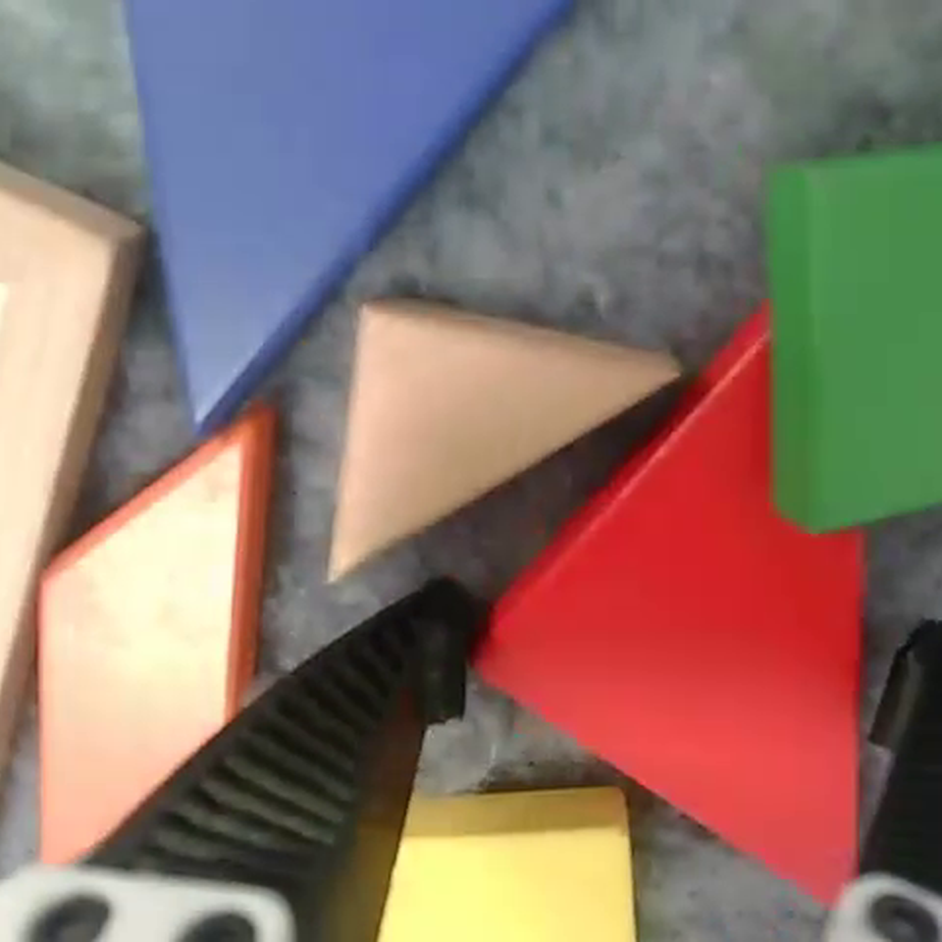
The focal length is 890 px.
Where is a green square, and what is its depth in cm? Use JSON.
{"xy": [935, 326], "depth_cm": 8.7}
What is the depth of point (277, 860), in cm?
7.9
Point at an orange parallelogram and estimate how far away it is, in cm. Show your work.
Position in the image: (152, 630)
Endpoints: (38, 626), (255, 645)
Span in pixels = √((255 - 38)² + (645 - 626)²) = 218 px
True span ≈ 2.6 cm
Distance = focal length · true span / span in pixels = 890 · 2.6 / 218 = 10.6 cm
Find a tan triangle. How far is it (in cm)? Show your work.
Position in the image: (456, 413)
Endpoints: (405, 303), (508, 480)
Span in pixels = √((508 - 405)² + (480 - 303)²) = 205 px
True span ≈ 2.2 cm
Distance = focal length · true span / span in pixels = 890 · 2.2 / 205 = 9.6 cm
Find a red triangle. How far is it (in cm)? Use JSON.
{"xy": [689, 611], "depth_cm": 10.4}
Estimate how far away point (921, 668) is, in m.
0.102
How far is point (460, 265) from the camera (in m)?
0.098
